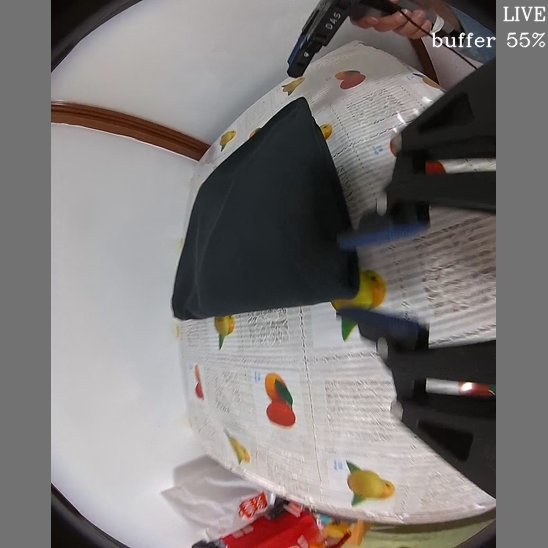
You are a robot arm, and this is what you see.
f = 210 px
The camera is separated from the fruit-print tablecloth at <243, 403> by 284 mm.
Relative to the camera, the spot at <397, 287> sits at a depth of 177 mm.
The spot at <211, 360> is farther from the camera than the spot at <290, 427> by 129 mm.
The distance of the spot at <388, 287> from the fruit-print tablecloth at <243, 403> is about 270 mm.
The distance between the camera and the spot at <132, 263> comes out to 387 mm.
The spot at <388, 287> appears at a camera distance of 183 mm.
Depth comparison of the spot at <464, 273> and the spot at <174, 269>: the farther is the spot at <174, 269>.
